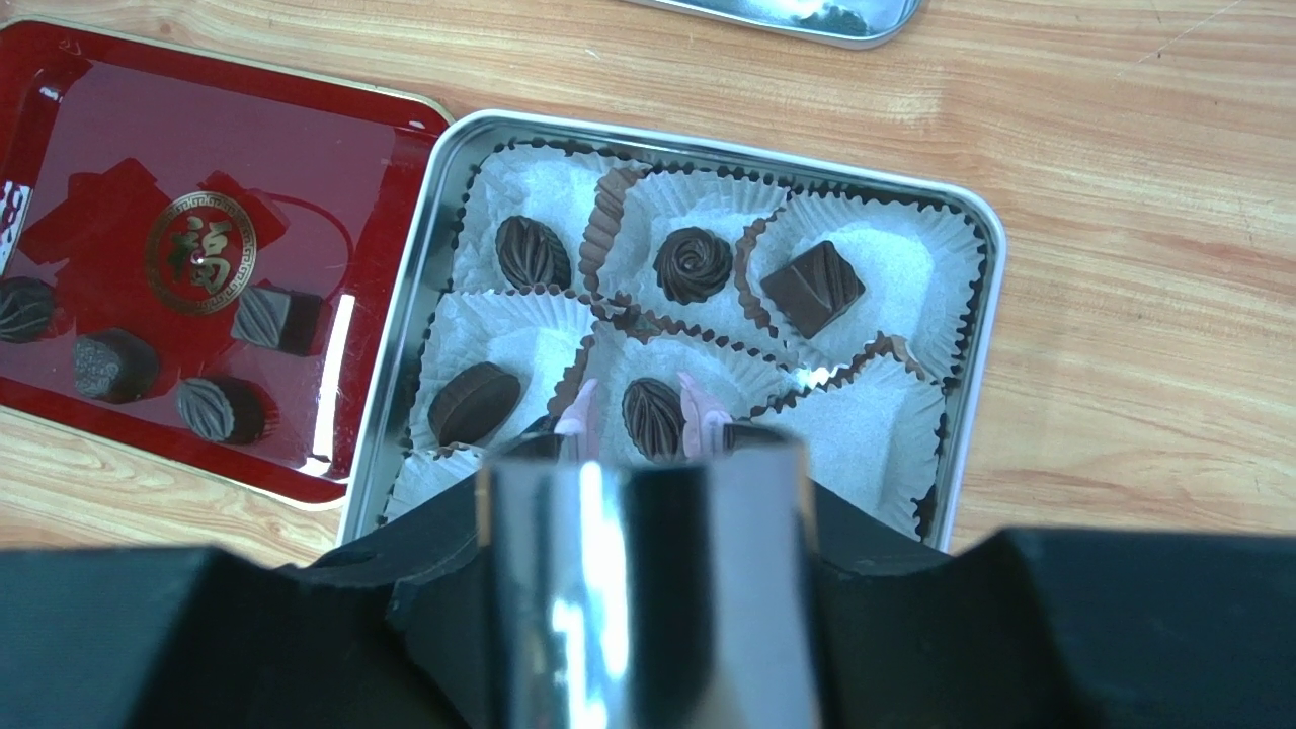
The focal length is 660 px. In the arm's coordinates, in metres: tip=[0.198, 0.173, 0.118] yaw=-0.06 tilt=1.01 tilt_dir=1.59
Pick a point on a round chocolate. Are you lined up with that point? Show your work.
Round chocolate: pixel (695, 256)
Spot straight below the gripper: (670, 438)
Gap right in the picture: about 0.009 m
Gap up in the picture: about 0.064 m
Picture right, in the arm's axes = (cos(yaw), sin(yaw)) = (cos(-0.06), sin(-0.06)) = (0.998, -0.060)
Picture up, in the arm's axes = (-sin(yaw), cos(yaw)) = (0.060, 0.998)
Move = gap right * picture right + gap up * picture up = 0.009 * (0.998, -0.060) + 0.064 * (0.060, 0.998) = (0.013, 0.063) m
Goal = tip + move = (0.198, 0.173) + (0.013, 0.063) = (0.211, 0.236) m
Distance to move = sqrt(0.013^2 + 0.063^2) = 0.064 m
Lined up (within 0.02 m)? 0.064 >= 0.02, so no
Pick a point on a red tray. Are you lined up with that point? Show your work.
Red tray: pixel (159, 135)
Spot straight below the gripper: (670, 438)
Gap right in the picture: about -0.232 m
Gap up in the picture: about 0.138 m
Picture right, in the arm's axes = (cos(yaw), sin(yaw)) = (cos(-0.06), sin(-0.06)) = (0.998, -0.060)
Picture up, in the arm's axes = (-sin(yaw), cos(yaw)) = (0.060, 0.998)
Move = gap right * picture right + gap up * picture up = -0.232 * (0.998, -0.060) + 0.138 * (0.060, 0.998) = (-0.223, 0.152) m
Goal = tip + move = (0.198, 0.173) + (-0.223, 0.152) = (-0.025, 0.325) m
Distance to move = sqrt((-0.223)^2 + 0.152^2) = 0.270 m
Lined up (within 0.02 m)? 0.270 >= 0.02, so no
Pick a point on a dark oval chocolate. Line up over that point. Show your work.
Dark oval chocolate: pixel (529, 249)
Spot straight below the gripper: (670, 438)
Gap right in the picture: about -0.052 m
Gap up in the picture: about 0.070 m
Picture right, in the arm's axes = (cos(yaw), sin(yaw)) = (cos(-0.06), sin(-0.06)) = (0.998, -0.060)
Picture up, in the arm's axes = (-sin(yaw), cos(yaw)) = (0.060, 0.998)
Move = gap right * picture right + gap up * picture up = -0.052 * (0.998, -0.060) + 0.070 * (0.060, 0.998) = (-0.048, 0.073) m
Goal = tip + move = (0.198, 0.173) + (-0.048, 0.073) = (0.150, 0.246) m
Distance to move = sqrt((-0.048)^2 + 0.073^2) = 0.087 m
Lined up before the move (within 0.02 m)? 0.087 >= 0.02, so no
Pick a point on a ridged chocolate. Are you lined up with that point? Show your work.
Ridged chocolate: pixel (28, 327)
Spot straight below the gripper: (670, 438)
Gap right in the picture: about -0.288 m
Gap up in the picture: about 0.052 m
Picture right, in the arm's axes = (cos(yaw), sin(yaw)) = (cos(-0.06), sin(-0.06)) = (0.998, -0.060)
Picture up, in the arm's axes = (-sin(yaw), cos(yaw)) = (0.060, 0.998)
Move = gap right * picture right + gap up * picture up = -0.288 * (0.998, -0.060) + 0.052 * (0.060, 0.998) = (-0.284, 0.069) m
Goal = tip + move = (0.198, 0.173) + (-0.284, 0.069) = (-0.086, 0.242) m
Distance to move = sqrt((-0.284)^2 + 0.069^2) = 0.292 m
Lined up (within 0.02 m)? 0.292 >= 0.02, so no
